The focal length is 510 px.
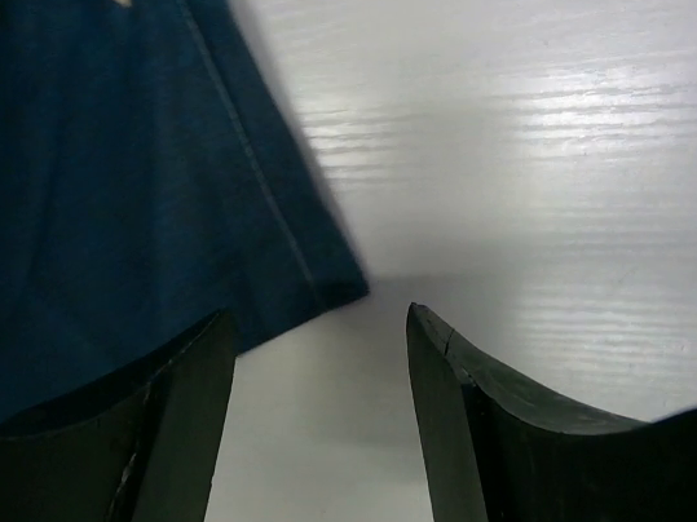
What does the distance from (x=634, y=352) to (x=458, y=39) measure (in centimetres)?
10.9

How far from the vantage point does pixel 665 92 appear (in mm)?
141

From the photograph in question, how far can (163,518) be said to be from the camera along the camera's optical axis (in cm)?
9.0

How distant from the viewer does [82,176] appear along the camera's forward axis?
18.7 centimetres

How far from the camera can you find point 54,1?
0.174m

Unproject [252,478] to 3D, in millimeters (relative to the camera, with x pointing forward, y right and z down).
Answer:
(199, -37, 85)

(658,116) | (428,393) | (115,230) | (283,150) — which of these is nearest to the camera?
(428,393)

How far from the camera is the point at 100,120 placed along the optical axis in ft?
0.592

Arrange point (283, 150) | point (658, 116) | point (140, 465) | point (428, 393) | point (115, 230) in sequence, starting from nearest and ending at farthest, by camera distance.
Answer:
1. point (140, 465)
2. point (428, 393)
3. point (658, 116)
4. point (283, 150)
5. point (115, 230)

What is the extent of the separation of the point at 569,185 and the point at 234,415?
0.142 meters

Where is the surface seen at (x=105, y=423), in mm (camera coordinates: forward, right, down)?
(70, -34, 23)

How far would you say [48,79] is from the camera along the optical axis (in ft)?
0.595

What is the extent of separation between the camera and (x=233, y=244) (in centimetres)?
17.9

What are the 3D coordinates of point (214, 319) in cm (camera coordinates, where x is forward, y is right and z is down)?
(13.1, -3.5, 1.5)

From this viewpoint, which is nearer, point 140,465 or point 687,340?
point 140,465

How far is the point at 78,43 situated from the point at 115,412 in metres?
0.154

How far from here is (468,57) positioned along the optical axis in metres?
0.150

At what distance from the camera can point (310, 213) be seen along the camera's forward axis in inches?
6.69

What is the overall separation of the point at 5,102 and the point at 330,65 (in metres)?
0.126

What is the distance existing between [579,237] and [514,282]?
0.92 inches

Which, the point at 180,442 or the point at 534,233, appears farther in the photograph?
the point at 534,233

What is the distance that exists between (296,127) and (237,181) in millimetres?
28

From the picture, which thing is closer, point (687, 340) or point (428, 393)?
point (428, 393)
